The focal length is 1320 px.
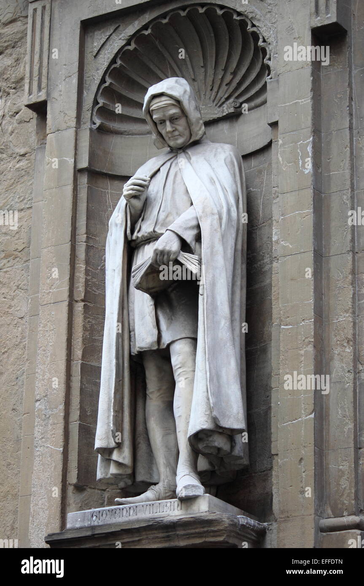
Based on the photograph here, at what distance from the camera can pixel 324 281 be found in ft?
24.4

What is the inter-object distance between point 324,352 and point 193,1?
2.62m

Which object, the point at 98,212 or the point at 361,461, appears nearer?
the point at 361,461

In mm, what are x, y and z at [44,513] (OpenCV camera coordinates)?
(-823, 1317, 7848)

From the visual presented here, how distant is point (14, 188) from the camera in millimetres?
9023

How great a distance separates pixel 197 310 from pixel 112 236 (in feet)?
2.38

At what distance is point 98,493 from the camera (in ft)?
26.1

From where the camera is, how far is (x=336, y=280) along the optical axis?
7.42 meters

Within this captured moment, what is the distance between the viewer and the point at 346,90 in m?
7.75

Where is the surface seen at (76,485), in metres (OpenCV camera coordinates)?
(-0.63, 1.15, 7.87)

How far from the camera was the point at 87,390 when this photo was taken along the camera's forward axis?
8086mm

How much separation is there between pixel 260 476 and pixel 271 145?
6.77 ft

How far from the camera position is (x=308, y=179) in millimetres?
7574

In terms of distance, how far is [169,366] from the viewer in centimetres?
763

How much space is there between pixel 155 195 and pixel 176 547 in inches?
85.0

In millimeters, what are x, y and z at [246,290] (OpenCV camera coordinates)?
(390, -14, 7957)

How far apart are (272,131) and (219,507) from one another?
236cm

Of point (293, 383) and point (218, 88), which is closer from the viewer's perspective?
point (293, 383)

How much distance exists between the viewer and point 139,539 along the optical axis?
22.9 ft

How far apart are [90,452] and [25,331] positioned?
1.04 metres
